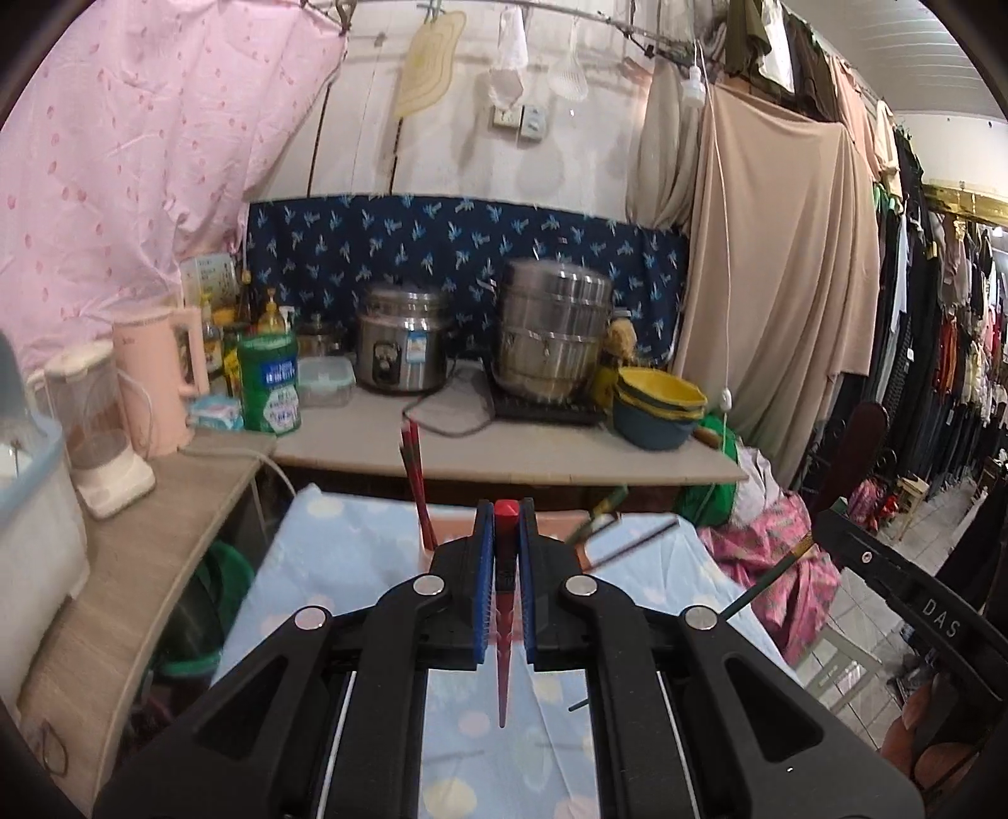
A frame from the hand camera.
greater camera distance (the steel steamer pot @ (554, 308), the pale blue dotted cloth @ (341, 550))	the steel steamer pot
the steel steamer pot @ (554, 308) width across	24.6 cm
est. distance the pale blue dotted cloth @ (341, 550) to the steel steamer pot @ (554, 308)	62.9 cm
